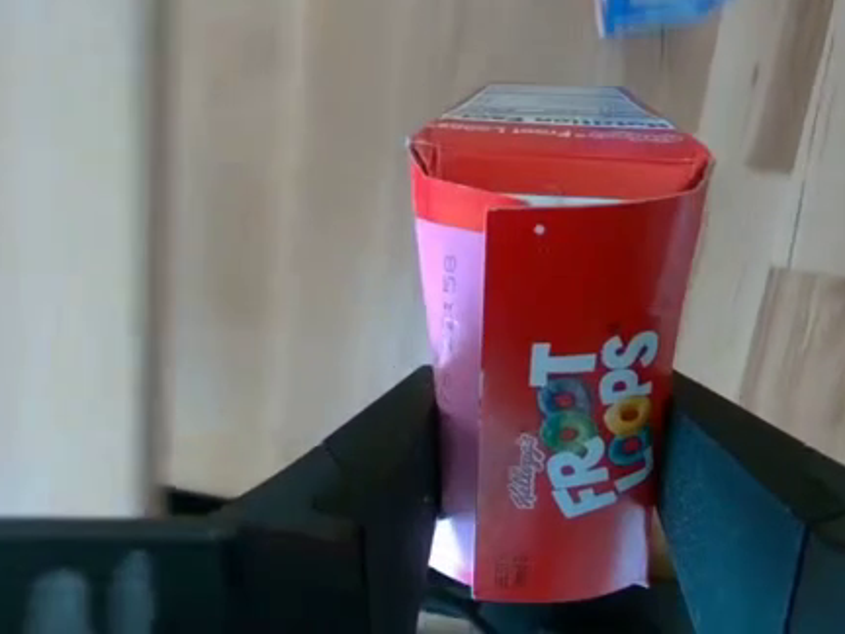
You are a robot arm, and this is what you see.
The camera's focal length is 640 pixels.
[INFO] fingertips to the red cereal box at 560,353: 2.9 cm.
